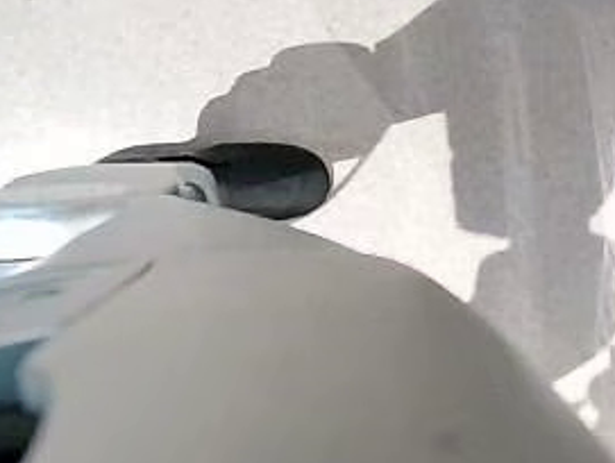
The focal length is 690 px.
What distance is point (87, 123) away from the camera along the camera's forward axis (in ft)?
2.016

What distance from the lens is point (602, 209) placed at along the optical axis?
2.109 feet

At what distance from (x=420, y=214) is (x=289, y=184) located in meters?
0.130

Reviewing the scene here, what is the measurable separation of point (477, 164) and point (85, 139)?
1.114 feet

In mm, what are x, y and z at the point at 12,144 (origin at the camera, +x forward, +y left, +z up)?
(611, 230, 73)

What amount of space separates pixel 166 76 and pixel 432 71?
0.234m

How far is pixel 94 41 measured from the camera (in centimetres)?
61.6

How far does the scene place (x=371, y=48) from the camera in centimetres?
63.1

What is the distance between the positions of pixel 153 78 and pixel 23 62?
9.7cm

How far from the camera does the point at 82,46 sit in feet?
2.019

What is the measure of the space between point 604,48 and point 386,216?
279mm

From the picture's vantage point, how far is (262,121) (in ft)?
2.048

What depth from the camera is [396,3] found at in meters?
0.632

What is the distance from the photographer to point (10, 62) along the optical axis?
0.612 m

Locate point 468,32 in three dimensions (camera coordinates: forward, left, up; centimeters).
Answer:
(63.5, -15.2, 19.1)

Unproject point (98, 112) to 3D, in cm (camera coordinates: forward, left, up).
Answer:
(61.6, 16.8, 10.1)

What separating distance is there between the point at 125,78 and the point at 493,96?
32.6 cm

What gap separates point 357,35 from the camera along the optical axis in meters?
0.630
